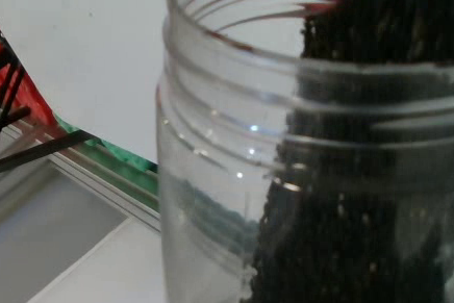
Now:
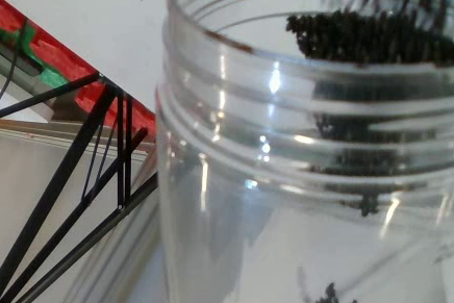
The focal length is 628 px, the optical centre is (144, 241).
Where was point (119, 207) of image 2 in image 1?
out of view
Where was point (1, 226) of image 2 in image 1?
out of view
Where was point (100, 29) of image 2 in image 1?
out of view
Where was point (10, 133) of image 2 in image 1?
out of view
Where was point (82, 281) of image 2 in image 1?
out of view
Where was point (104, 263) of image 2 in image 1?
out of view
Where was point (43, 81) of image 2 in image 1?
out of view
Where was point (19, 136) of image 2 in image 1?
out of view
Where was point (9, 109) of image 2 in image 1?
out of view
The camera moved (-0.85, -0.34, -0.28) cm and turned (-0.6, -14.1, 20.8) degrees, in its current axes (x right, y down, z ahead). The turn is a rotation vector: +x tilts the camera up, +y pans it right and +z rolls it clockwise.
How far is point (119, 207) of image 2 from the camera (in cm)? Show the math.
Match in image 1: out of view, so can't triangulate
Depth by eye ≈ 82.4 cm
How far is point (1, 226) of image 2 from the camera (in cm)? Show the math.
Match in image 1: out of view, so can't triangulate
Depth by eye ≈ 210.7 cm
